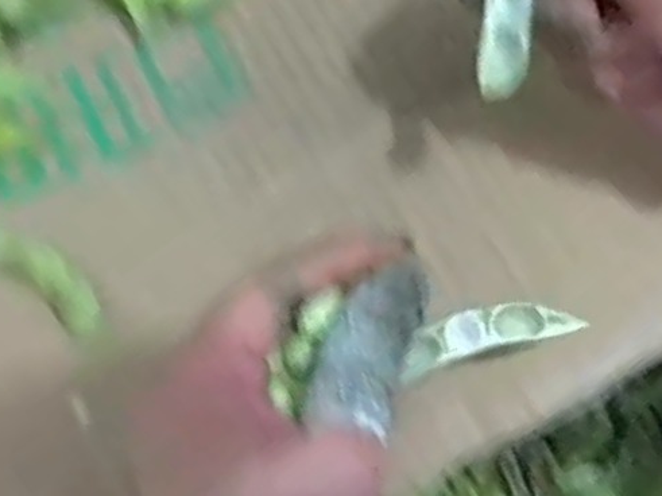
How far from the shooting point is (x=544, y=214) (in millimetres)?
323

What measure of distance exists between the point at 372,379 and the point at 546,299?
0.294 feet

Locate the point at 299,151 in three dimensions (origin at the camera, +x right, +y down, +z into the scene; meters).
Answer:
(-0.011, -0.035, 0.338)

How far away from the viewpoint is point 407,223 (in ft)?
1.078

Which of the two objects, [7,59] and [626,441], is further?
[626,441]

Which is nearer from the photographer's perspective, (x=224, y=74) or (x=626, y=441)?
(x=224, y=74)

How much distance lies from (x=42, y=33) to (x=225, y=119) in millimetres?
77

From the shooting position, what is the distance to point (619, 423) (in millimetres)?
539

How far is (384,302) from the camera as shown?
0.853 feet

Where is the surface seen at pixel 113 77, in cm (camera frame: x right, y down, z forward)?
(-8.1, -6.3, 35.0)

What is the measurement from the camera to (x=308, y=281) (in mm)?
261

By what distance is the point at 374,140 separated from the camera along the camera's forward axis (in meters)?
0.337

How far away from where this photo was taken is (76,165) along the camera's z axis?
341 millimetres

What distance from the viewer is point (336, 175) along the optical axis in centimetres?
33.4

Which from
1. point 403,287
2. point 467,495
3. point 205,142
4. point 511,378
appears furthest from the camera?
point 467,495

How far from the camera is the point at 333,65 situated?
0.349 m

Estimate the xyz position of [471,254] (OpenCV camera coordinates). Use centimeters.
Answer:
(4.8, 0.2, 32.2)

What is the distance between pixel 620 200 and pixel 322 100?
0.368 feet

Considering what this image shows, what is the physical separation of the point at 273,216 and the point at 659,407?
0.317 m

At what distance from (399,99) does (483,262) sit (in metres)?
0.069

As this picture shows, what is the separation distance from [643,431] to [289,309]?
1.149 feet

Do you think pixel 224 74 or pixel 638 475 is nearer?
pixel 224 74

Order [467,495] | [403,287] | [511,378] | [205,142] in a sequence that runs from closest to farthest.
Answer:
1. [403,287]
2. [511,378]
3. [205,142]
4. [467,495]
